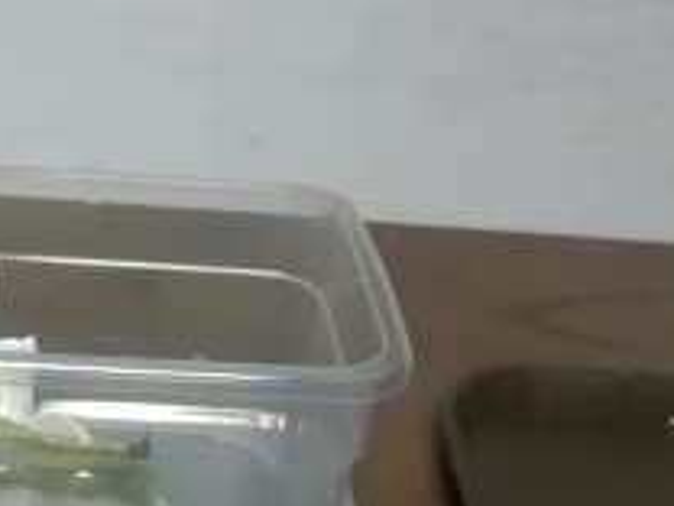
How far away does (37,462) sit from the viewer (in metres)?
0.27

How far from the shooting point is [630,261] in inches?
24.77

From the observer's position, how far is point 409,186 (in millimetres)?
630

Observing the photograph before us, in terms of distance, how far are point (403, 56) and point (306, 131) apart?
6.5 centimetres

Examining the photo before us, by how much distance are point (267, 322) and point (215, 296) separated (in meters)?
0.02

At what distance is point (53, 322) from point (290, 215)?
0.320 ft

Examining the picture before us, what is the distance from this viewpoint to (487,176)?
0.63m

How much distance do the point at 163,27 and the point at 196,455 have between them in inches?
13.66

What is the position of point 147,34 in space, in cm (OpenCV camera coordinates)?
(-10.4, -11.7, 57.6)

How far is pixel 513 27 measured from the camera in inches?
23.61

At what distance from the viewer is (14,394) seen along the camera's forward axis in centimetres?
26.2

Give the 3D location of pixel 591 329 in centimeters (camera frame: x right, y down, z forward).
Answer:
(12.2, 3.9, 54.7)

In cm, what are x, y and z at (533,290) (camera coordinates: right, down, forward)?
(9.9, 2.1, 57.8)

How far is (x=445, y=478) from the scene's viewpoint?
41.3cm

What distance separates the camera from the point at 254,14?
0.58 metres

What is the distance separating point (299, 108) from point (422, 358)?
178 millimetres

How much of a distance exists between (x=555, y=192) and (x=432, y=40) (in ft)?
0.39

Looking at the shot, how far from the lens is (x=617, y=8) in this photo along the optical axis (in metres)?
0.60
